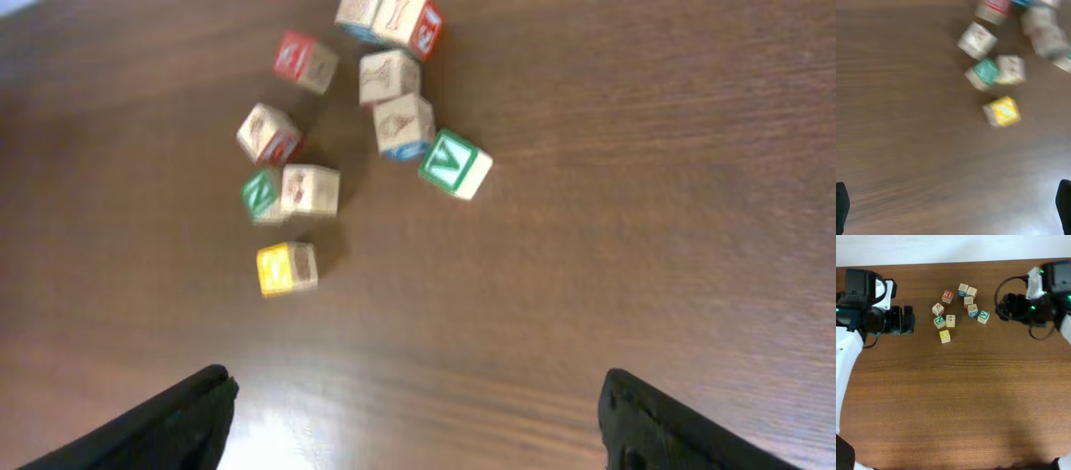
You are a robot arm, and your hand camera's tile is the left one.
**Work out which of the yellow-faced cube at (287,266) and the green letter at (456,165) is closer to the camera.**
It looks like the green letter is nearer.

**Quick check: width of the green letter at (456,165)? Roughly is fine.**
Best guess: 0.04m.

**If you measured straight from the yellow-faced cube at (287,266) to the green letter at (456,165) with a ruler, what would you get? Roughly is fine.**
I get 0.14m.

